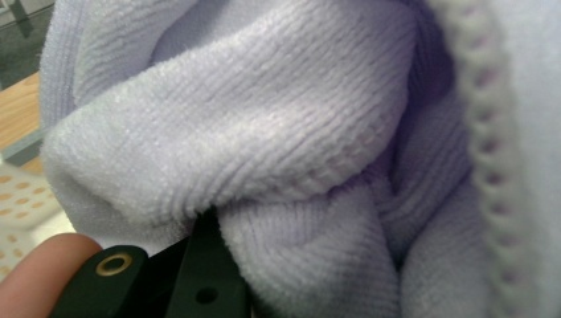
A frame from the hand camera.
Query: Is the separation between the point at 217,58 and the camera under 9.3 cm? Answer yes or no.
Result: Yes
Query: Is the separation between the point at 311,96 and the camera under 2.7 cm? Answer yes or no.
Result: No
Query: Is the separation between the ribbed towel at 265,133 and the camera under 9 cm? Answer yes or no.
Result: Yes
Query: Is the separation between the point at 27,213 and the camera under 20 cm? Answer yes or no.
Result: No
Query: Is the separation between the point at 387,58 and the camera under 10 cm? Answer yes or no.
Result: Yes
Query: Is the separation between the point at 11,180 and the camera under 40 cm? Answer yes or no.
Result: Yes
